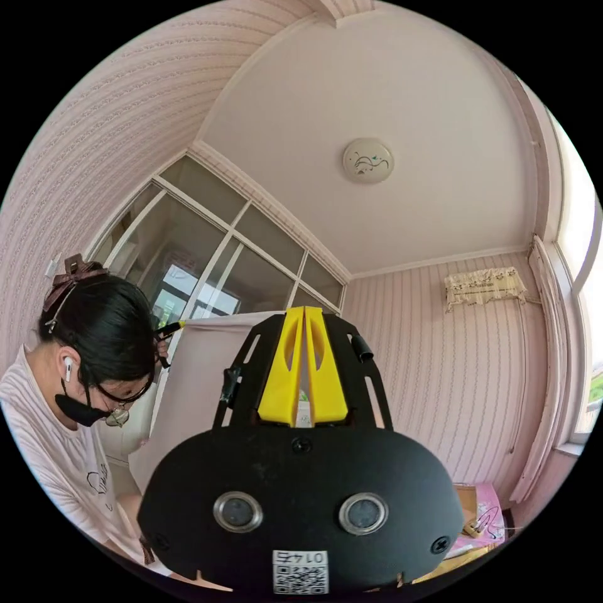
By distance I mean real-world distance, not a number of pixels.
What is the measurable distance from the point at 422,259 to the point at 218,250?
2.234 meters

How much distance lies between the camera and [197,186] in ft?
4.209

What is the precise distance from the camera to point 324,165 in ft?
3.984

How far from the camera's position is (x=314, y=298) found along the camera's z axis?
2169mm

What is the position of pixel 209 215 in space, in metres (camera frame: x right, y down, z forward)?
(-0.874, -0.866, 1.377)

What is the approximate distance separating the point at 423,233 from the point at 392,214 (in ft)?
1.328

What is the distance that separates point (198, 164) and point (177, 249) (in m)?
0.928

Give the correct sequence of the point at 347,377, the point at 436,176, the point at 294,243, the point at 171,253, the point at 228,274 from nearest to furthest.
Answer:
the point at 347,377
the point at 436,176
the point at 171,253
the point at 228,274
the point at 294,243

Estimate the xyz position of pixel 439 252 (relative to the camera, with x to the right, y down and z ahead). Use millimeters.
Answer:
(1535, -625, 1564)

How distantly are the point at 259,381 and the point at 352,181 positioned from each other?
1727 millimetres

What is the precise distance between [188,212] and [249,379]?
184.8 cm

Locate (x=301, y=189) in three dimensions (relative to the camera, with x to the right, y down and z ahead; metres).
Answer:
(-0.017, -1.170, 1.511)

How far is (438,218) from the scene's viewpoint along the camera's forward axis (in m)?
1.240

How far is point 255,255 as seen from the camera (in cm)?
174.1

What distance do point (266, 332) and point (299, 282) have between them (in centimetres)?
193.3

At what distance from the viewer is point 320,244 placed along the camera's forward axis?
212.0 centimetres

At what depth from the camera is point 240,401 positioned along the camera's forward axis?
61mm

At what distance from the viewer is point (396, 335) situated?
1701mm

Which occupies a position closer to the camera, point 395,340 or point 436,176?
point 436,176

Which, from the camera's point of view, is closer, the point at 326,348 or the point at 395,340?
the point at 326,348

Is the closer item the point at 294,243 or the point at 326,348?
the point at 326,348

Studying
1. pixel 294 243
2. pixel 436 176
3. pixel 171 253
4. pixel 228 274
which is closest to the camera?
pixel 436 176

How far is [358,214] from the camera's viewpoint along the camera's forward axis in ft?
5.189
